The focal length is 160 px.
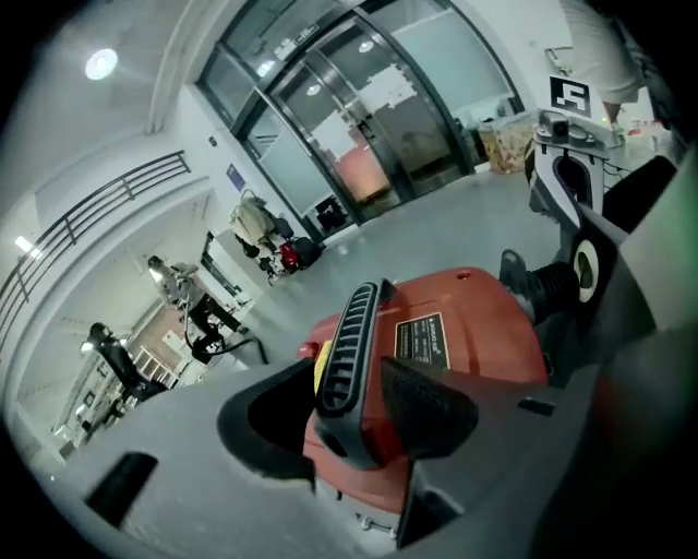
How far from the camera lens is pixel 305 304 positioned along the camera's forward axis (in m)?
1.438

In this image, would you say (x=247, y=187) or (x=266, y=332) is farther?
(x=247, y=187)

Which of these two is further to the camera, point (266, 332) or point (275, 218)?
point (275, 218)

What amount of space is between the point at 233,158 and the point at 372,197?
2.369 m

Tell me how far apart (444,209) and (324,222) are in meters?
1.990

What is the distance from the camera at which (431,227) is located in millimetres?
1172

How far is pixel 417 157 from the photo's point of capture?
1667mm

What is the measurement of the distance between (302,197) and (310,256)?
3.459 ft

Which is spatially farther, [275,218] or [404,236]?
[275,218]

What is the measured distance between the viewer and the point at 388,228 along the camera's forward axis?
1.706 metres

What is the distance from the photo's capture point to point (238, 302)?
19.412 feet

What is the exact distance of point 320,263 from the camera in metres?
2.235

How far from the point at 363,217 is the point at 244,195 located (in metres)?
2.028

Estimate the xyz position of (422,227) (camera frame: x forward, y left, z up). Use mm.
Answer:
(1258, -610, 417)

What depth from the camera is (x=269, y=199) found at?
2413mm

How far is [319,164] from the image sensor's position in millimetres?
2047

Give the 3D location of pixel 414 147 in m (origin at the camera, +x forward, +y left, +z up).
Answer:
(1.596, -0.799, 1.571)

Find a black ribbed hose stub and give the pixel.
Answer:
(543, 289)

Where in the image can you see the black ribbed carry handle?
[352,351]
